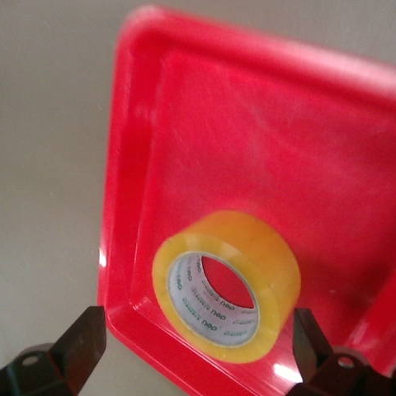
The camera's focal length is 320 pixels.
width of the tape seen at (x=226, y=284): 10.1 centimeters
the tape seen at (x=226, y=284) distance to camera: 29.5 centimeters
